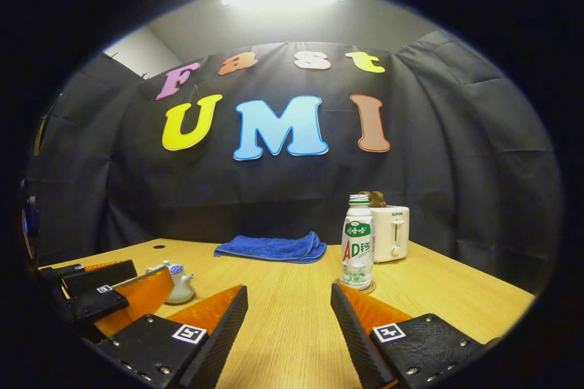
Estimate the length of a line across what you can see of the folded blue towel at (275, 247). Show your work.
Physical span ≈ 35.6 cm
Edge pixels: (216, 247), (326, 247)
Span in the image = 326 - 216 = 110 px
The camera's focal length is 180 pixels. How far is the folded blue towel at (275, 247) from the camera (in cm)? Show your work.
Depth = focal length * physical span / span in the image = 180 * 35.6 / 110 = 58.3 cm
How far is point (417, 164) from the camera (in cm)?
59.9
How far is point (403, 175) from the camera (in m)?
0.626
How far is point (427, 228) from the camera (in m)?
0.590
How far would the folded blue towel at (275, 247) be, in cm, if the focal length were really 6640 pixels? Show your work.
Depth = focal length * physical span / span in the image = 6640 * 35.6 / 110 = 2148.9 cm
